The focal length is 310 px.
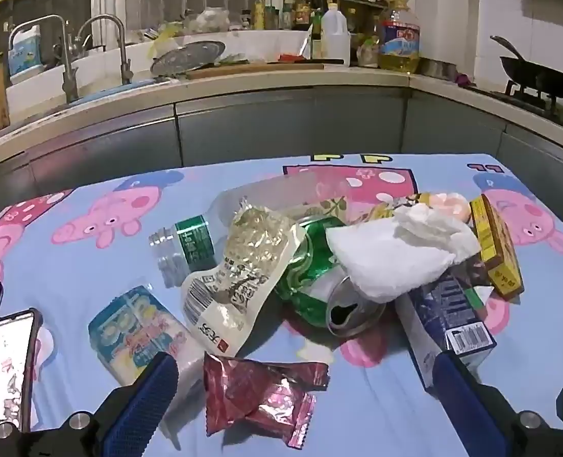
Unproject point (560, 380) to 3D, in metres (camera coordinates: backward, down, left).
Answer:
(-0.171, 0.128, -0.250)

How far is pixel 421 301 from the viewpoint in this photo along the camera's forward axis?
205 millimetres

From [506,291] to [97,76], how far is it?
1297 mm

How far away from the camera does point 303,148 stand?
90.4cm

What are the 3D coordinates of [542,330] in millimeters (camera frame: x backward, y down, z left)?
(-217, 93, -257)

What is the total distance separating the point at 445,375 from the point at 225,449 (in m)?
0.15

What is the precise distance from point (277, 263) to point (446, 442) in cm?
18.6

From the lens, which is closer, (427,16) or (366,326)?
(366,326)

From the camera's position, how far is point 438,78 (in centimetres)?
108.8

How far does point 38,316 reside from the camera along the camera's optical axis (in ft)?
0.82

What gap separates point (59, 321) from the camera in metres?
0.25

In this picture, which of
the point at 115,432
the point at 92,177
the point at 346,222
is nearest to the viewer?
the point at 115,432

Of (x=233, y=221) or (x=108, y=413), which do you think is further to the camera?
(x=233, y=221)

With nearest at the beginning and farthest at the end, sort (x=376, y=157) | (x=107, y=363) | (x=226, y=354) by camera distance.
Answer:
1. (x=107, y=363)
2. (x=226, y=354)
3. (x=376, y=157)

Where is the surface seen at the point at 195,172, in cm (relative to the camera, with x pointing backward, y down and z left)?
(-50.9, -9.6, 14.4)

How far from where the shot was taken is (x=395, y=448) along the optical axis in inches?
6.29

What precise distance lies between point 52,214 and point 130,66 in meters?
0.73

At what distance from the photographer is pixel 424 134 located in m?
0.95

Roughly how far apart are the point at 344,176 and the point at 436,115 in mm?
654

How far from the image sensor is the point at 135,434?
0.07 m

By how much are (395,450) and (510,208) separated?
0.41m

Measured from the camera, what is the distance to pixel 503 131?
0.68 meters

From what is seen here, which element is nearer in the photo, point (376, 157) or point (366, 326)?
point (366, 326)
